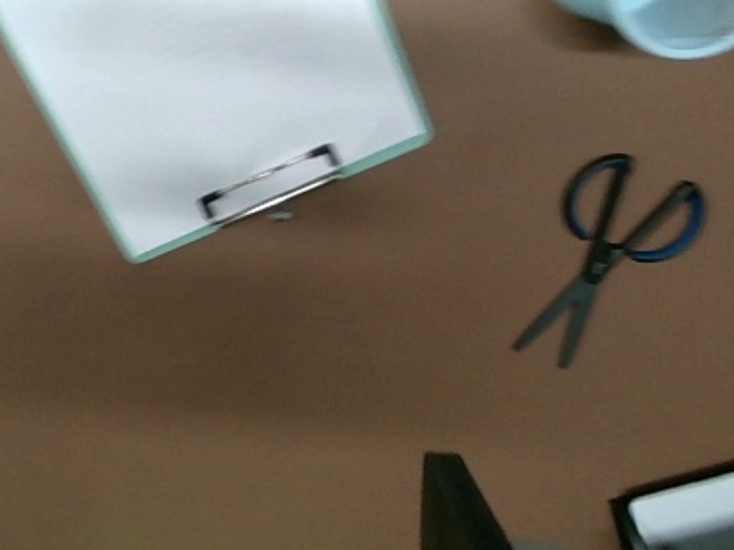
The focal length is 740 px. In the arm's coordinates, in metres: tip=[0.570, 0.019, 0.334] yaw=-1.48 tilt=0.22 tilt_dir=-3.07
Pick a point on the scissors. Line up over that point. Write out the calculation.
Scissors: at (606, 248)
Where the gripper would land: (238, 123)
Gap right in the picture ≈ 0.253 m
Gap up in the picture ≈ -0.091 m
Picture right, in the arm's axes = (cos(yaw), sin(yaw)) = (cos(-1.48), sin(-1.48)) = (0.091, -0.996)
Picture up, in the arm's axes = (-sin(yaw), cos(yaw)) = (0.996, 0.091)
Move = gap right * picture right + gap up * picture up = 0.253 * (0.091, -0.996) + (-0.091) * (0.996, 0.091) = (-0.068, -0.260) m
Goal = tip + move = (0.570, 0.019) + (-0.068, -0.260) = (0.502, -0.241) m
Length of the move = sqrt((-0.068)^2 + (-0.260)^2) = 0.269 m
Lined up before moving (within 0.02 m)? 0.269 >= 0.02, so no
